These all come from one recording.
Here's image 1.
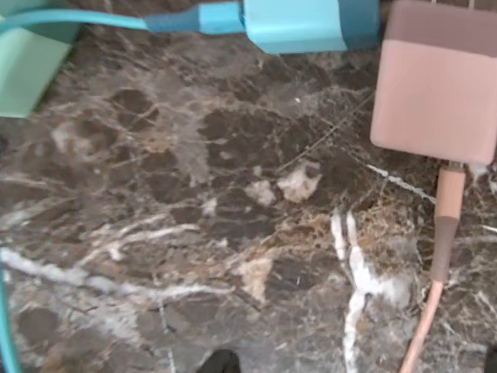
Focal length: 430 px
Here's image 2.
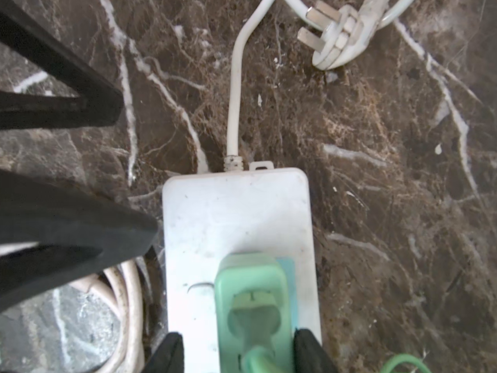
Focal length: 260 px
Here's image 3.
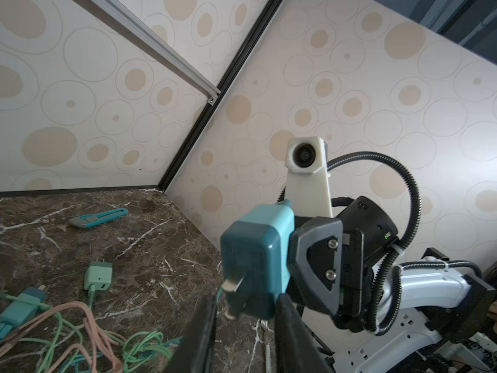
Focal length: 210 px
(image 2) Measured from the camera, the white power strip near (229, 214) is 0.14 meters away.
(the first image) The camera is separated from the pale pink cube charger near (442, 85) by 0.12 meters.
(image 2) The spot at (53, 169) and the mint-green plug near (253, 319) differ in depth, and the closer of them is the mint-green plug near (253, 319).
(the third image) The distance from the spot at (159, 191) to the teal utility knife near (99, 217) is 0.31 meters.
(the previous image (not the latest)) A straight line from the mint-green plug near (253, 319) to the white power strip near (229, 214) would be 0.06 meters long.
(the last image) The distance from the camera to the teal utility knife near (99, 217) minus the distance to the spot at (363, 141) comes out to -0.17 meters.
